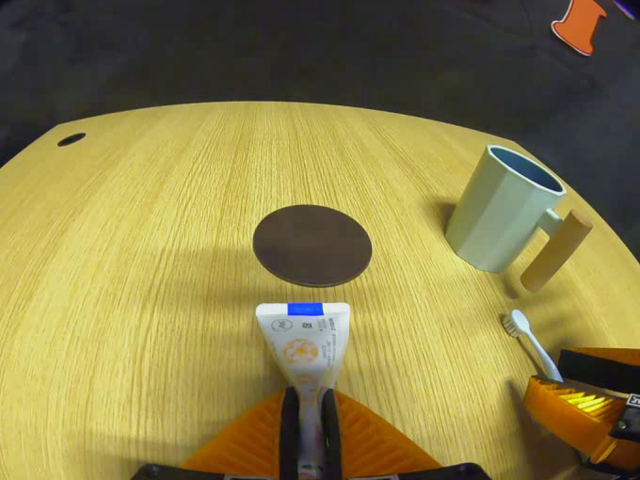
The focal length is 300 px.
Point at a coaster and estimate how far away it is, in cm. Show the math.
Position in the image: (312, 245)
Edge pixels: (253, 242), (372, 250)
Span in the image = √((372 - 253)² + (250 - 242)²) = 119 px
True span ≈ 8.9 cm
Depth = focal length × true span / span in the image = 300 × 8.9 / 119 = 22.4 cm
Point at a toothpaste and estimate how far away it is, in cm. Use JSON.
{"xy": [306, 343], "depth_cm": 12.8}
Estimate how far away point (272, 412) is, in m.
0.11
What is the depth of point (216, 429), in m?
0.13
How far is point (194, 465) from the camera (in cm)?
7.1
